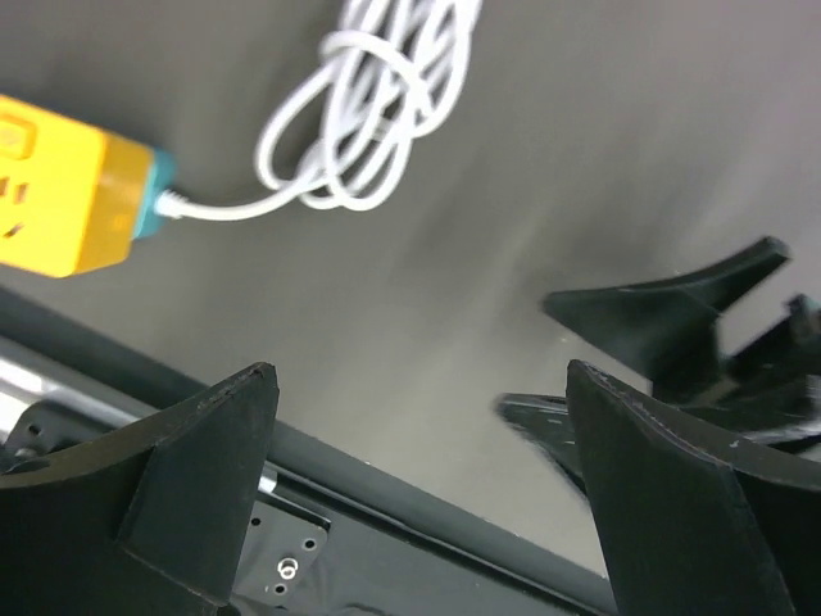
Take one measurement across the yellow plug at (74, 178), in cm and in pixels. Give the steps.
Real size ≈ 6.2 cm
Edge pixels: (49, 276), (89, 125)
Size in pixels = √((89 − 49)² + (276 − 125)²) = 156 px
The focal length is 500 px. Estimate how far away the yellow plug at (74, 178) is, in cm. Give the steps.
Depth = focal length × real size / size in pixels = 500 × 6.2 / 156 = 19.9 cm
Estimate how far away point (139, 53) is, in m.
0.264
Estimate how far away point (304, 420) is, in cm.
33.1
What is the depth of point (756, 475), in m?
0.067
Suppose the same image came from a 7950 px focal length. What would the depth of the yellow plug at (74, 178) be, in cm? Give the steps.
Depth = focal length × real size / size in pixels = 7950 × 6.2 / 156 = 316.0 cm
